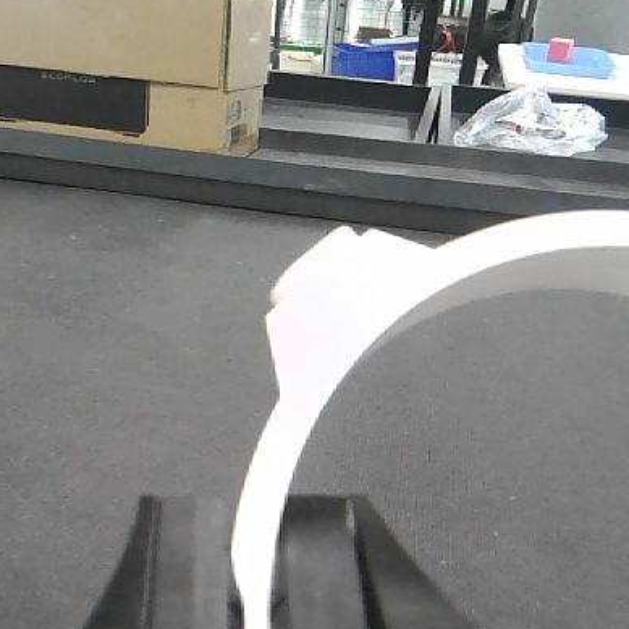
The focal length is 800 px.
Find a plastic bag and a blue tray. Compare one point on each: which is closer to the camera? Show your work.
Plastic bag: at (529, 120), depth ~ 170.9 cm
Blue tray: at (569, 57), depth ~ 229.1 cm
Compare the depths: 170.9 < 229.1
Closer: plastic bag
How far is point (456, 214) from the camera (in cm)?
108.0
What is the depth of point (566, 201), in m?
1.035
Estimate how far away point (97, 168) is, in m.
1.172
